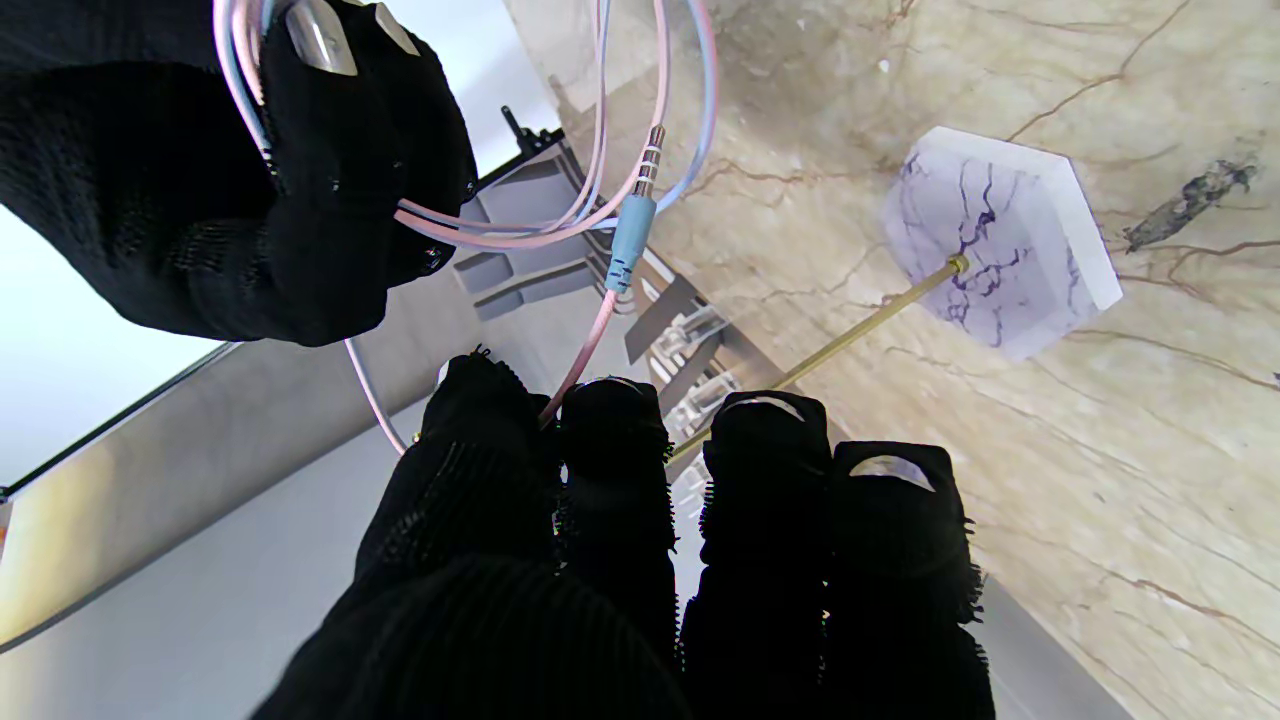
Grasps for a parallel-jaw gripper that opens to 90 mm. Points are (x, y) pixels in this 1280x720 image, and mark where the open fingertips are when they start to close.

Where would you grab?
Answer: [[834, 305], [877, 360]]

